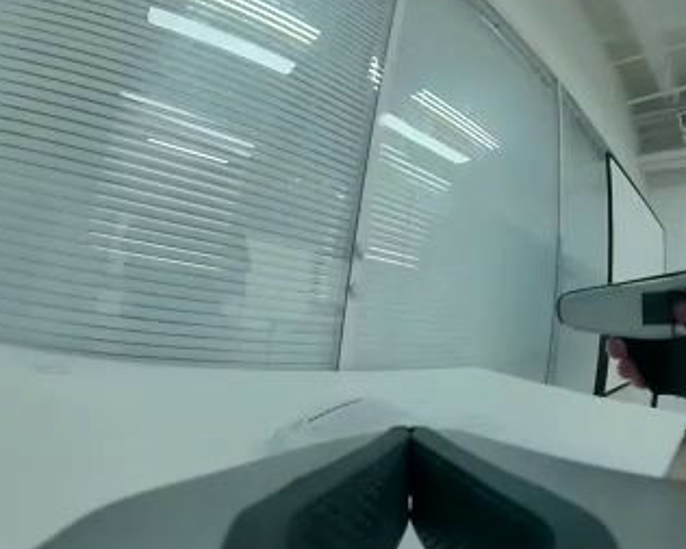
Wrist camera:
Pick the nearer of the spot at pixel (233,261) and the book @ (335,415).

the book @ (335,415)

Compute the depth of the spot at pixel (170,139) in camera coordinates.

56.2 cm

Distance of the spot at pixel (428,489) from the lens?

8.6 cm

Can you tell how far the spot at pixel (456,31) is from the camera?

95.0 cm

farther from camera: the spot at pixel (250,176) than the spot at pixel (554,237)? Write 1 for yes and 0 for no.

0

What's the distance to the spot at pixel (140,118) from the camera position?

53.1 cm

